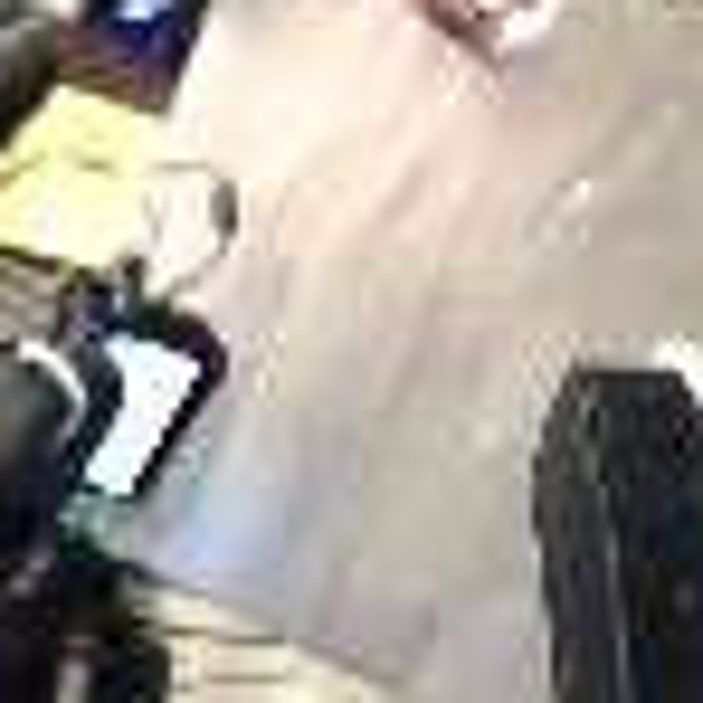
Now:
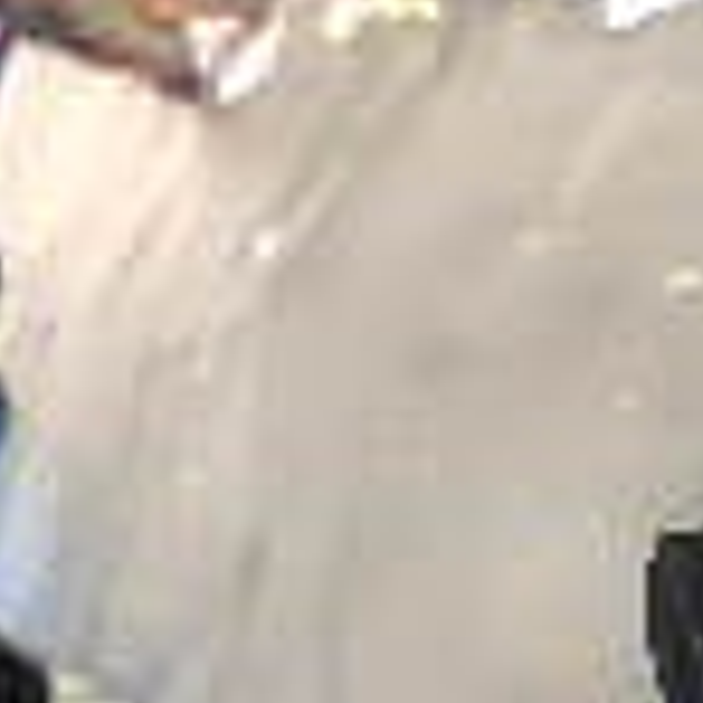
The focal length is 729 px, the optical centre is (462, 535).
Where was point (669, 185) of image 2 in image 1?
out of view
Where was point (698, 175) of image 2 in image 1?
out of view
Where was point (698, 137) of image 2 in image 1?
out of view
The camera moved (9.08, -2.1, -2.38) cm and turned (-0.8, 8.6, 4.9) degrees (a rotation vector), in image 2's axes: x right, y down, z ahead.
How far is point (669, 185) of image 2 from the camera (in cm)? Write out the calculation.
In image 1: out of view, so can't triangulate
Estimated depth ≈ 23.7 cm
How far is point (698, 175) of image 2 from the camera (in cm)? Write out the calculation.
In image 1: out of view, so can't triangulate
Estimated depth ≈ 23.1 cm
